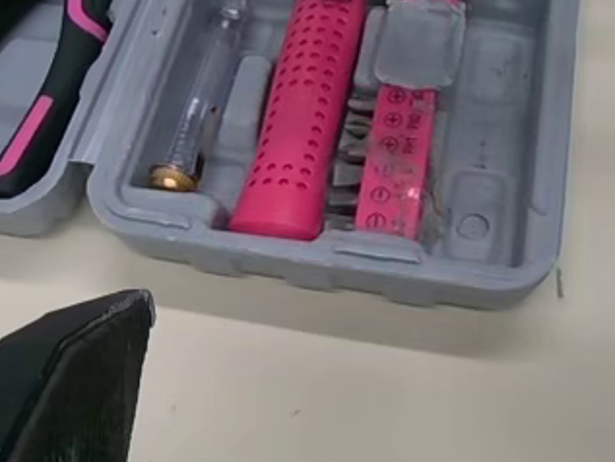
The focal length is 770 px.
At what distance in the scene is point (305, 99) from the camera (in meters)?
0.208

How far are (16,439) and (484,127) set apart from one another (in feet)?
0.565

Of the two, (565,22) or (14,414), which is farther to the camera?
(565,22)

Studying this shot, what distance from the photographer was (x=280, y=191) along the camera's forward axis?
0.636 ft

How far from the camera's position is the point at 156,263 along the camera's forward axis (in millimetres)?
209

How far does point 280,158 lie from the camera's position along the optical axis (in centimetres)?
19.9

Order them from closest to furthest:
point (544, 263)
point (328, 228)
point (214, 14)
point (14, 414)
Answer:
1. point (14, 414)
2. point (544, 263)
3. point (328, 228)
4. point (214, 14)

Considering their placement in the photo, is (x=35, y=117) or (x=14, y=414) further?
(x=35, y=117)

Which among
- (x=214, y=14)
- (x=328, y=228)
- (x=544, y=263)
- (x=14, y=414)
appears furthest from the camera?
(x=214, y=14)

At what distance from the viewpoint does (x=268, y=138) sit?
205 millimetres

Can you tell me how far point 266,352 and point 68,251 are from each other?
0.063m

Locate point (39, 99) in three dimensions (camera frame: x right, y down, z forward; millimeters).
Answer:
(-74, -36, 217)

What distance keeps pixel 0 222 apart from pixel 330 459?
0.349 ft

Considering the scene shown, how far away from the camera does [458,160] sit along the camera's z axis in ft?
0.682

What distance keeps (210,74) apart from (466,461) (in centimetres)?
12.6

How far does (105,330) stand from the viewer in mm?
84

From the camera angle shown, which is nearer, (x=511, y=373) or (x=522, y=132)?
(x=511, y=373)

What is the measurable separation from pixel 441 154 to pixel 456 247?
28 millimetres

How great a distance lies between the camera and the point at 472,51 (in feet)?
0.735

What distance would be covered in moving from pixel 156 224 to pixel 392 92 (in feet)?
0.236

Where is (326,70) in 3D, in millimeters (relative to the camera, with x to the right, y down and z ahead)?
(6, -44, 213)

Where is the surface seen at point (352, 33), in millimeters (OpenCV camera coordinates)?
(13, -57, 221)

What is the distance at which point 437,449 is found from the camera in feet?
0.583
